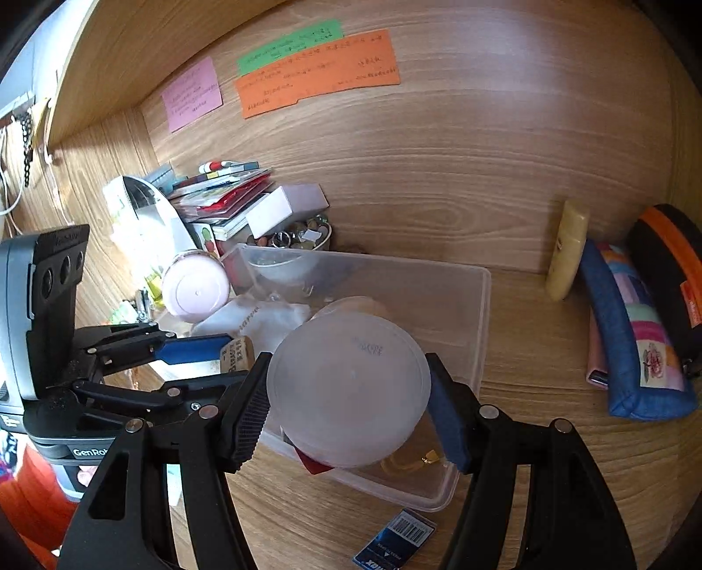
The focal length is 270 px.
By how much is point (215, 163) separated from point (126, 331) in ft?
0.932

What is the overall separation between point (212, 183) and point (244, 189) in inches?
1.84

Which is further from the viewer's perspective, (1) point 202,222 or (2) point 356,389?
(1) point 202,222

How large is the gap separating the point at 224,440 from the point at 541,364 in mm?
232

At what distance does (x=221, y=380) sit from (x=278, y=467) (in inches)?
3.60

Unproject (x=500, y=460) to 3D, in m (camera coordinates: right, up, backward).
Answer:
(0.041, -0.045, -0.053)

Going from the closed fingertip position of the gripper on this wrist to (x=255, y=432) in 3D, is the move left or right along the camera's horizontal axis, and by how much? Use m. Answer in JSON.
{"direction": "left", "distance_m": 0.033}

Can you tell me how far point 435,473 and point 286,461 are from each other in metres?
0.106

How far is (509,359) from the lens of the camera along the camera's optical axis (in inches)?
7.66

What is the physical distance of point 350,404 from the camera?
0.305 ft

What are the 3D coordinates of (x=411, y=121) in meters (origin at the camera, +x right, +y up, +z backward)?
(0.064, 0.170, -0.227)

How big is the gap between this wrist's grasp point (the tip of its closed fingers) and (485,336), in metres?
0.077

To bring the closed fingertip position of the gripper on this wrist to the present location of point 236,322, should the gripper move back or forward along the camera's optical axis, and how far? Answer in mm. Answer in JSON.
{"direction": "forward", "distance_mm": 70}

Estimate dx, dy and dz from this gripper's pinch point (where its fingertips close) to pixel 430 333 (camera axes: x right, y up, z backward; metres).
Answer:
(0.073, -0.001, -0.104)

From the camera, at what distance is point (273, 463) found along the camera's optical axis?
0.546 ft

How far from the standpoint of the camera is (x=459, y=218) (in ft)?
0.897

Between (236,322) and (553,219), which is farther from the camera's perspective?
(553,219)

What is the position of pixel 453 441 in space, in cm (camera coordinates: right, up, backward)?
(3.4, -4.8, -7.2)

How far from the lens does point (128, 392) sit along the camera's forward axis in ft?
0.305

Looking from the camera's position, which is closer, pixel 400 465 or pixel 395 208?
pixel 400 465

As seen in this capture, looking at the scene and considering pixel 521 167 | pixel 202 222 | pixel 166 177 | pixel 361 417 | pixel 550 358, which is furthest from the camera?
pixel 166 177

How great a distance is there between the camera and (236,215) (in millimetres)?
298

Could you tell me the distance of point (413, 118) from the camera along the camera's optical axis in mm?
224

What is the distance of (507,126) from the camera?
188 millimetres

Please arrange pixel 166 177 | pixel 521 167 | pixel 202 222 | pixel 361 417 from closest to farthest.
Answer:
pixel 361 417
pixel 521 167
pixel 202 222
pixel 166 177

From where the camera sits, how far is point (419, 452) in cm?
15.6

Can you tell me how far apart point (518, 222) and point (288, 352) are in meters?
0.269
